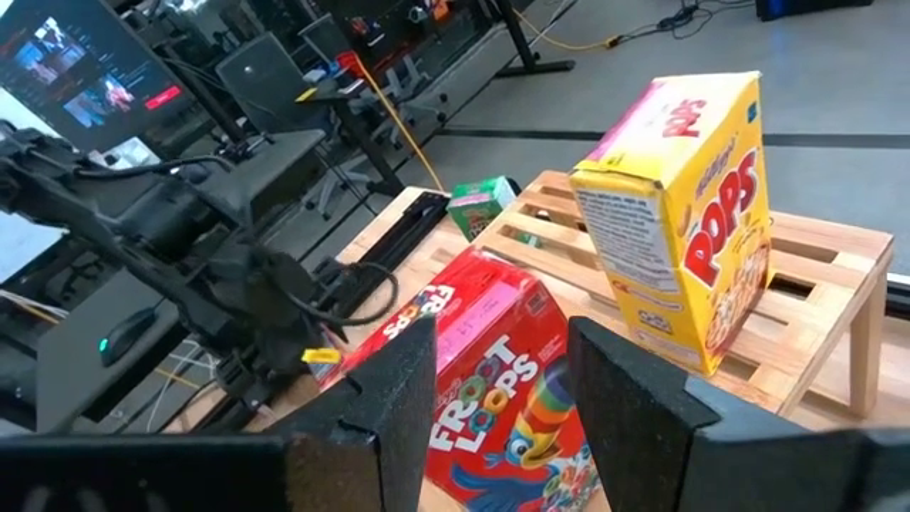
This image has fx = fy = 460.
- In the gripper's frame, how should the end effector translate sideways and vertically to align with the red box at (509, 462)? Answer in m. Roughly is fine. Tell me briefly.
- Move 0.01 m right and 0.08 m down.
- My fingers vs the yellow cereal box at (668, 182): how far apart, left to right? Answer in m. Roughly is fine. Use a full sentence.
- To line the gripper up with the yellow cereal box at (668, 182), it needs to move 0.06 m right.
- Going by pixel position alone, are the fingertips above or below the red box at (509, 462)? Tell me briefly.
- The fingertips appear above the red box at (509, 462) in the shot.
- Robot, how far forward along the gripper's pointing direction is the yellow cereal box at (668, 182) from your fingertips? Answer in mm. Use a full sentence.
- To be level with the yellow cereal box at (668, 182), the gripper must still advance 60 mm.
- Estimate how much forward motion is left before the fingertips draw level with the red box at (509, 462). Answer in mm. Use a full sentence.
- The along-axis distance from the fingertips to the red box at (509, 462) works out to 39 mm.
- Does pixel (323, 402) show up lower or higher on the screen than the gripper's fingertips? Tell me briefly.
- In the 2D image, pixel (323, 402) appears lower than the gripper's fingertips.
